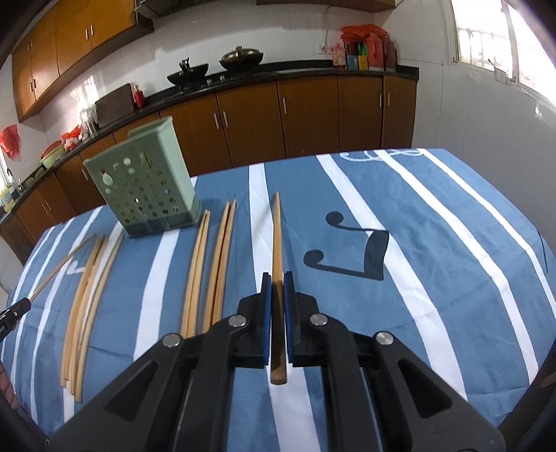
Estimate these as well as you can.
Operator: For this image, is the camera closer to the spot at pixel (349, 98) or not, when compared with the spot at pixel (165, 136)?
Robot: no
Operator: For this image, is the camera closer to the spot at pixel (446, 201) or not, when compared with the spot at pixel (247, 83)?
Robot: yes
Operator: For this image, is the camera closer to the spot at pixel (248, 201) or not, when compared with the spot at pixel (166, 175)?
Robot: no
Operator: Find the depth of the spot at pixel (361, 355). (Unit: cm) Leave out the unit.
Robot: 6.4
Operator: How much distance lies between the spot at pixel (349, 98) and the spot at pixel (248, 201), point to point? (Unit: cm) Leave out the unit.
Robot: 134.1
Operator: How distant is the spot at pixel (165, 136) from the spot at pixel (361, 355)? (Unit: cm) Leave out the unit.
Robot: 25.5
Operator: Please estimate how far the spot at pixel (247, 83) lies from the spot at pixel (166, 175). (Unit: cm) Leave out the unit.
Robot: 114.9
